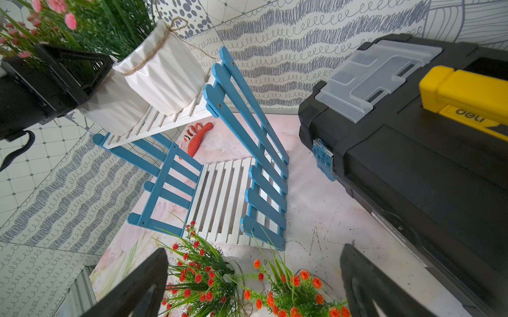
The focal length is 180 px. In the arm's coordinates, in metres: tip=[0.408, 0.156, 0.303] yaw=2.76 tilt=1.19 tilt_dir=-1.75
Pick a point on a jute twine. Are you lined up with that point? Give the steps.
Jute twine: at (170, 29)
Going straight down, the gripper lands at: (308, 283)
Offset right in the picture ~ -0.084 m
Offset up in the picture ~ 0.234 m
Picture right, in the arm's axes = (cos(yaw), sin(yaw)) = (cos(2.76), sin(2.76)) = (-0.928, 0.372)
Picture up, in the arm's axes = (-sin(yaw), cos(yaw)) = (-0.372, -0.928)
Move = offset right * picture right + offset up * picture up = -0.084 * (-0.928, 0.372) + 0.234 * (-0.372, -0.928) = (-0.009, -0.248) m
New position = tip + move = (0.408, 0.156) + (-0.009, -0.248) = (0.399, -0.092) m
Distance to move = sqrt((-0.009)**2 + (-0.248)**2) = 0.248 m
Lined up (within 0.02 m)? 0.248 >= 0.02, so no
